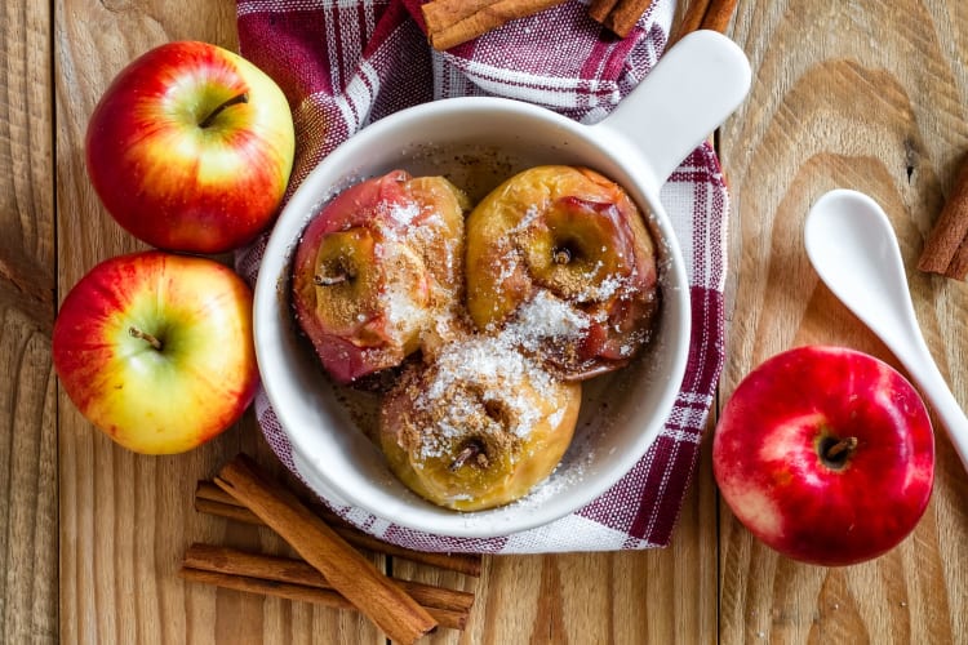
Along its longest axis, the cinnamon stick @ (x=309, y=577) measures 10.0 centimeters.
In real life, the dish handle @ (x=680, y=102) is about 4.5 centimeters long.
The cinnamon stick @ (x=309, y=577) sits 54.2 centimeters from the camera.
A gripper closing on the baked apple @ (x=564, y=263) needs an opening of about 6.5 centimeters.
The true width of the red apple @ (x=826, y=454) is 7.3 centimeters.
